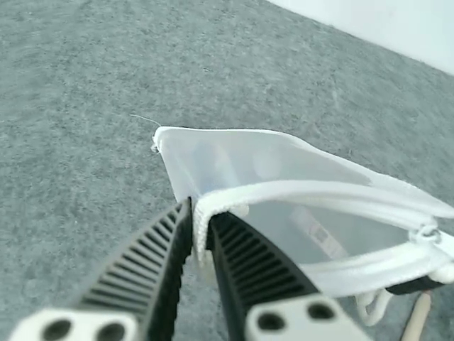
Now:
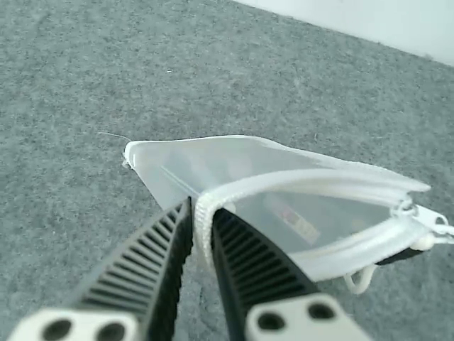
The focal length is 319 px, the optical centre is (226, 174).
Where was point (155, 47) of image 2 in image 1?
[193, 45]
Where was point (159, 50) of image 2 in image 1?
[197, 47]
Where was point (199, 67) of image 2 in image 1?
[235, 69]
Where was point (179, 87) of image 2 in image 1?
[213, 86]
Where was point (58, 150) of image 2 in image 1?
[87, 138]
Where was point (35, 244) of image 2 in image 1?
[56, 232]
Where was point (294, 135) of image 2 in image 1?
[328, 148]
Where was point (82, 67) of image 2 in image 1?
[118, 57]
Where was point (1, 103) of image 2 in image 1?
[35, 85]
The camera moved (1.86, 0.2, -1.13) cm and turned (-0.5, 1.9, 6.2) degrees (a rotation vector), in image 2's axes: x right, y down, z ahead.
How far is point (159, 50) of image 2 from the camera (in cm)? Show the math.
In image 1: (197, 47)
Lens distortion: small
With the camera's turn undone = (197, 47) rotated by (0.5, -1.9, -6.2) degrees = (172, 48)
Disparity in x = 172 - 159 = 13 px
Pixels from centre = 172 - 226 = -54 px
Depth = (focal length × move right - pixels from centre × move ahead) / disparity = (319 × 1.86 - (-54) × (-1.13)) / 13 = (593.34 - 61.02) / 13 = 532.32 / 13 = 40.9 cm
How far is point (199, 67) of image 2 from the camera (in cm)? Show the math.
In image 1: (235, 69)
Lens distortion: small
With the camera's turn undone = (235, 69) rotated by (0.5, -1.9, -6.2) degrees = (213, 66)
Disparity in x = 213 - 199 = 14 px
Pixels from centre = 213 - 226 = -13 px
Depth = (focal length × move right - pixels from centre × move ahead) / disparity = (319 × 1.86 - (-13) × (-1.13)) / 14 = (593.34 - 14.69) / 14 = 578.65 / 14 = 41.3 cm
